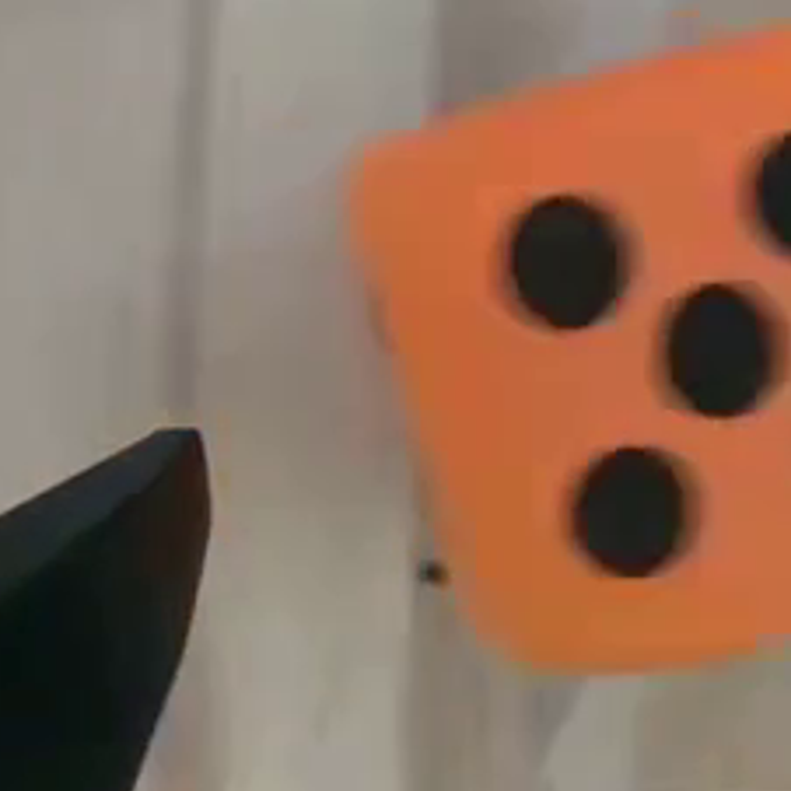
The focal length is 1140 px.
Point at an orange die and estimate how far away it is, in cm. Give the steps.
Position in the image: (673, 253)
Opposite edges: (621, 66), (782, 636)
Size in the image = sqrt((782 - 621)^2 + (636 - 66)^2) = 592 px
Physical size: about 7.8 cm
Distance = focal length * physical size / size in the image = 1140 * 7.8 / 592 = 15.0 cm
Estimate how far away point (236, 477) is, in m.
0.217
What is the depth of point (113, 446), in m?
0.213
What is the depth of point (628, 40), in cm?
22.3
